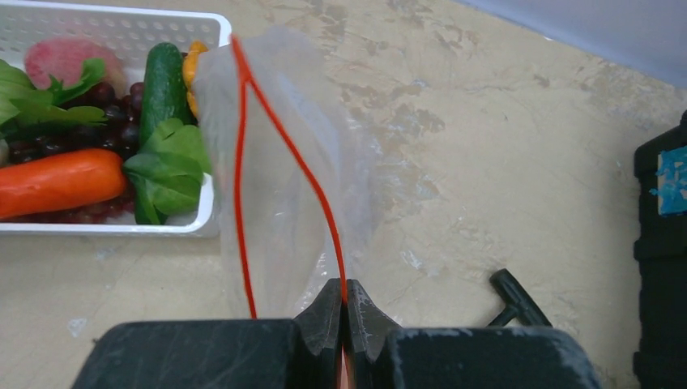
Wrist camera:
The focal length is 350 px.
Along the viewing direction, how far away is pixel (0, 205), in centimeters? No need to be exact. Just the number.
26
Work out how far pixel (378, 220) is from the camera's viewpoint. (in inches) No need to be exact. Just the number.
15
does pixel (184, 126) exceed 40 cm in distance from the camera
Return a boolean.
false
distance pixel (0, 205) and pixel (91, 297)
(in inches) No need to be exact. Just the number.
5
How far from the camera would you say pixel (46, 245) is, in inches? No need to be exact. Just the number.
13
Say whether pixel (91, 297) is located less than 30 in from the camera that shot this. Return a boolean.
true
